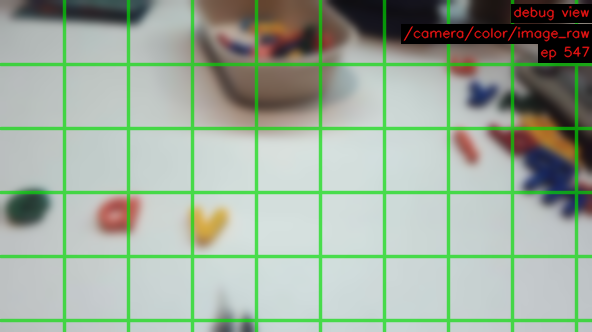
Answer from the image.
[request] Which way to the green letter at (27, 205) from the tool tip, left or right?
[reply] Left.
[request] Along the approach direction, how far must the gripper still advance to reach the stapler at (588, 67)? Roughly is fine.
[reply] Estimated 29 cm.
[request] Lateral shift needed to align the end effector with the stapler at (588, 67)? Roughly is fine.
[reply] Roughly 23 cm right.
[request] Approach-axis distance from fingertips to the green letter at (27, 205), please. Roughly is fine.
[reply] Approx. 16 cm.
